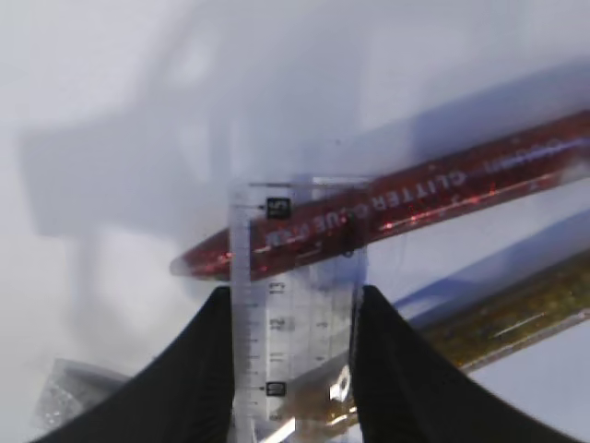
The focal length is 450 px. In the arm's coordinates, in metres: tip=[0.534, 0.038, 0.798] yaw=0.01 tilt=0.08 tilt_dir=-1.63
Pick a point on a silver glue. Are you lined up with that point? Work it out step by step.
Silver glue: pixel (64, 398)
Where the gripper would land: (292, 299)
Offset right in the image ≈ -0.062 m
Offset up in the image ≈ -0.026 m
Image right, in the arm's axes = (cos(yaw), sin(yaw)) = (cos(0.01), sin(0.01)) = (1.000, 0.010)
Image up, in the arm's axes = (-sin(yaw), cos(yaw)) = (-0.010, 1.000)
Move = offset right · image right + offset up · image up = -0.062 · (1.000, 0.010) + (-0.026) · (-0.010, 1.000) = (-0.062, -0.027) m
New position = tip + move = (0.534, 0.038) + (-0.062, -0.027) = (0.472, 0.011) m
Distance to move = √((-0.062)² + (-0.027)²) = 0.068 m
Lined up (within 0.02 m)? 0.068 ≥ 0.02, so no
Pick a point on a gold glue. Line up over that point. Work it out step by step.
Gold glue: pixel (516, 318)
Where the gripper would land: (292, 299)
Offset right in the image ≈ 0.055 m
Offset up in the image ≈ 0.001 m
Image right, in the arm's axes = (cos(yaw), sin(yaw)) = (cos(0.01), sin(0.01)) = (1.000, 0.010)
Image up, in the arm's axes = (-sin(yaw), cos(yaw)) = (-0.010, 1.000)
Move = offset right · image right + offset up · image up = 0.055 · (1.000, 0.010) + 0.001 · (-0.010, 1.000) = (0.055, 0.002) m
New position = tip + move = (0.534, 0.038) + (0.055, 0.002) = (0.589, 0.040) m
Distance to move = √(0.055² + 0.002²) = 0.055 m
Lined up already (within 0.02 m)? 0.055 ≥ 0.02, so no
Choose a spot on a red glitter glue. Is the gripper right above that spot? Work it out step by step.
Red glitter glue: pixel (433, 189)
Where the gripper would land: (292, 299)
Offset right in the image ≈ 0.029 m
Offset up in the image ≈ 0.037 m
Image right, in the arm's axes = (cos(yaw), sin(yaw)) = (cos(0.01), sin(0.01)) = (1.000, 0.010)
Image up, in the arm's axes = (-sin(yaw), cos(yaw)) = (-0.010, 1.000)
Move = offset right · image right + offset up · image up = 0.029 · (1.000, 0.010) + 0.037 · (-0.010, 1.000) = (0.029, 0.037) m
New position = tip + move = (0.534, 0.038) + (0.029, 0.037) = (0.563, 0.075) m
Distance to move = √(0.029² + 0.037²) = 0.047 m
Lined up (within 0.02 m)? 0.047 ≥ 0.02, so no
